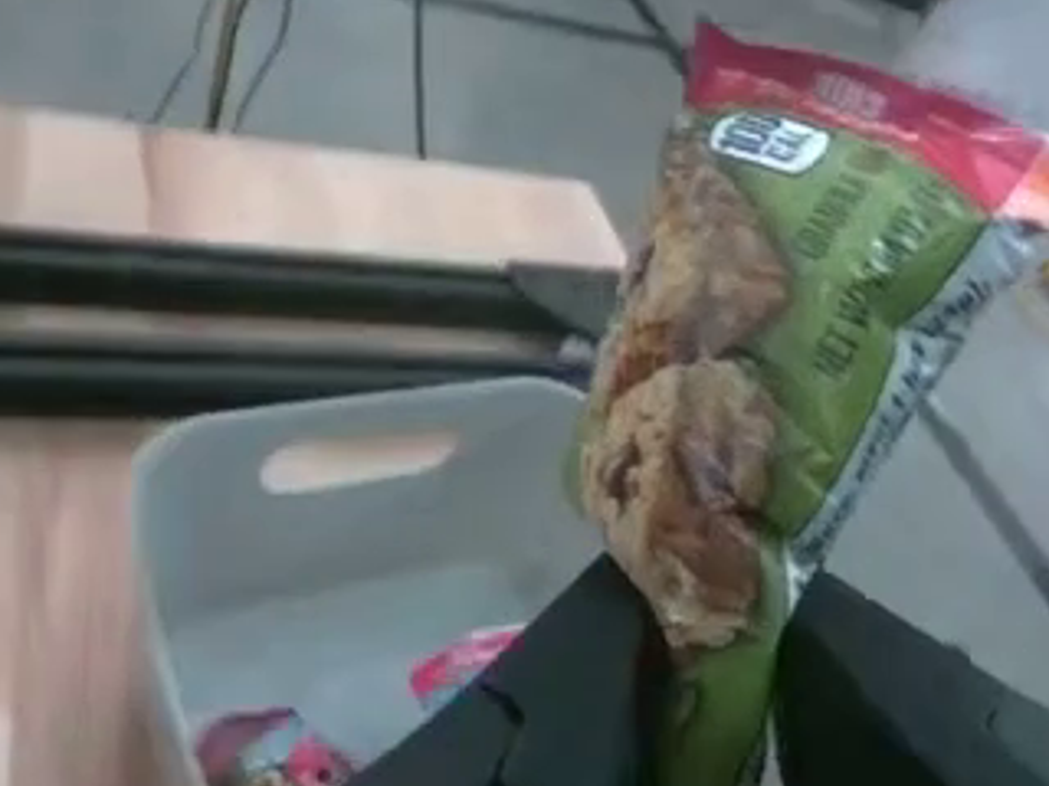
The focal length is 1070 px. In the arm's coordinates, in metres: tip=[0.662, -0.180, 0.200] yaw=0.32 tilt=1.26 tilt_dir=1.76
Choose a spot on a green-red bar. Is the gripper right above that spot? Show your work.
Green-red bar: at (785, 352)
Spot straight below the gripper: (705, 588)
Error right in the picture ≈ -0.008 m (measured in the arm's xy plane; from this camera angle, the point appears right of the landing spot)
Error up in the picture ≈ -0.001 m
Picture right, in the arm's axes = (cos(yaw), sin(yaw)) = (cos(0.32), sin(0.32)) = (0.949, 0.315)
Picture up, in the arm's axes = (-sin(yaw), cos(yaw)) = (-0.315, 0.949)
Move = error right × picture right + error up × picture up = -0.008 × (0.949, 0.315) + (-0.001) × (-0.315, 0.949) = (-0.007, -0.003) m
Goal = tip + move = (0.662, -0.180) + (-0.007, -0.003) = (0.655, -0.183) m
Length of the move = √((-0.007)² + (-0.003)²) = 0.008 m
Lined up (within 0.02 m)? 0.008 < 0.02, so yes
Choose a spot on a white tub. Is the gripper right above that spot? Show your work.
White tub: at (326, 522)
Spot straight below the gripper: (705, 588)
Error right in the picture ≈ -0.030 m
Error up in the picture ≈ 0.149 m
Picture right, in the arm's axes = (cos(yaw), sin(yaw)) = (cos(0.32), sin(0.32)) = (0.949, 0.315)
Picture up, in the arm's axes = (-sin(yaw), cos(yaw)) = (-0.315, 0.949)
Move = error right × picture right + error up × picture up = -0.030 × (0.949, 0.315) + 0.149 × (-0.315, 0.949) = (-0.075, 0.132) m
Goal = tip + move = (0.662, -0.180) + (-0.075, 0.132) = (0.587, -0.048) m
Length of the move = √((-0.075)² + 0.132²) = 0.152 m
Lined up (within 0.02 m)? 0.152 ≥ 0.02, so no
